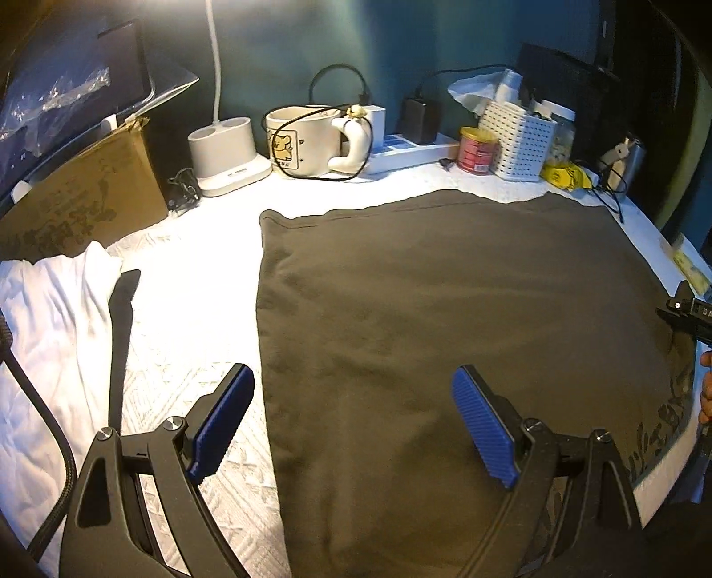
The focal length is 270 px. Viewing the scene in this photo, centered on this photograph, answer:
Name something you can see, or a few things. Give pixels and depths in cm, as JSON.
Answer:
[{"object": "flat olive-brown cloth garment", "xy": [445, 311], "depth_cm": 18.4}, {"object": "white-quilted desk", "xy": [192, 311], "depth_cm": 18.6}]

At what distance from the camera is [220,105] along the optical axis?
0.890 feet

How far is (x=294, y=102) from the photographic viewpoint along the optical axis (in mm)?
314

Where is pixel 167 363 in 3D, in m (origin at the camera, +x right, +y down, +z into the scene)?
(-0.133, 0.049, 0.157)

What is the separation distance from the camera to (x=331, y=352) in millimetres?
155

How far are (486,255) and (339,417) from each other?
0.19 meters

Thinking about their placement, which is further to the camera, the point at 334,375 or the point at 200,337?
the point at 200,337

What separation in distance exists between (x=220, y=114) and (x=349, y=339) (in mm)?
352

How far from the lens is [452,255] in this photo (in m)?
0.22

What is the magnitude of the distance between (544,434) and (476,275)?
168 millimetres

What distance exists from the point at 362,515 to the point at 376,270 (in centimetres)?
15.5

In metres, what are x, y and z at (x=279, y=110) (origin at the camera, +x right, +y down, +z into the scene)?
(-0.100, -0.247, 0.297)

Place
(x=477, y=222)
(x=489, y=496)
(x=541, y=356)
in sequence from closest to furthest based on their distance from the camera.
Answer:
(x=489, y=496), (x=541, y=356), (x=477, y=222)

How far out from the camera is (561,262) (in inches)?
8.99

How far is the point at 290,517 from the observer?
0.10m

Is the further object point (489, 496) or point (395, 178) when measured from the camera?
point (395, 178)

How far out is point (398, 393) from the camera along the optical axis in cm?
14.1

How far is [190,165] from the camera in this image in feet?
0.99
